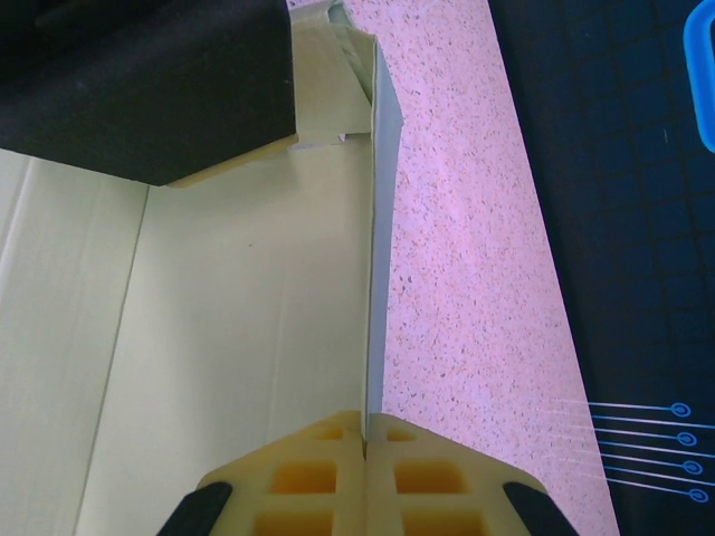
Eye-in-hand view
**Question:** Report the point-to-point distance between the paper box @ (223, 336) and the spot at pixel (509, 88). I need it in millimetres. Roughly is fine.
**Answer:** ~426 mm

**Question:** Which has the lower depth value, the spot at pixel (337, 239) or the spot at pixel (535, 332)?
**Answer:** The spot at pixel (337, 239)

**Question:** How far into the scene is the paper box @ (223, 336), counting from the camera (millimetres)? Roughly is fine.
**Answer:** ~146 mm

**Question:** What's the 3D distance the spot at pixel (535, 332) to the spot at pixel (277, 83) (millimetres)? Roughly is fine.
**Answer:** ~401 mm

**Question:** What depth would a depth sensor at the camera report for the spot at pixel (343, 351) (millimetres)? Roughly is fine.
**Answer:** ~138 mm

